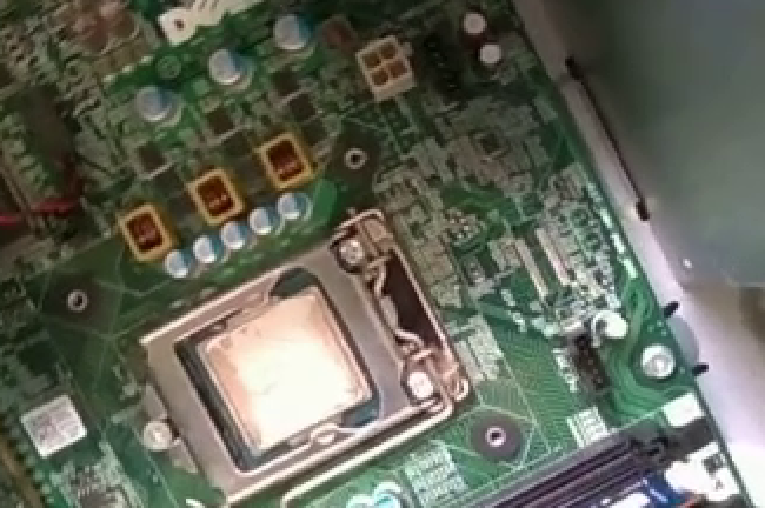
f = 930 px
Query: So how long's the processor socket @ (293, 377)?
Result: ~2.8 inches
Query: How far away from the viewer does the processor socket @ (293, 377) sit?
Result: ~8.7 inches
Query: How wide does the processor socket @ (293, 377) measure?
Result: ~2.0 inches
